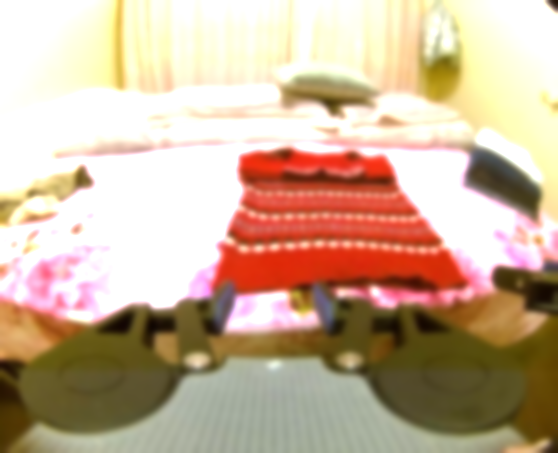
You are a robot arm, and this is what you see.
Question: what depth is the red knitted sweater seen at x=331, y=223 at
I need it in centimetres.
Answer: 47.0 centimeters

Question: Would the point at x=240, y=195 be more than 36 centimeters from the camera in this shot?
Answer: yes

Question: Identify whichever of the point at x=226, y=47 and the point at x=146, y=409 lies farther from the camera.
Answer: the point at x=226, y=47

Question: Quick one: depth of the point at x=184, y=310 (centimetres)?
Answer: 8.9 centimeters

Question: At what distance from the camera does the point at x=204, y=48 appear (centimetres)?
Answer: 162.5 centimeters

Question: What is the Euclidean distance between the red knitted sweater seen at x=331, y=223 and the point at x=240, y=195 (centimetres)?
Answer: 22.9 centimeters

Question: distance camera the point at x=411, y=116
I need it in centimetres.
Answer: 92.6 centimeters

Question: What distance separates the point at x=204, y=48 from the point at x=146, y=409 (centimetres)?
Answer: 217.0 centimeters

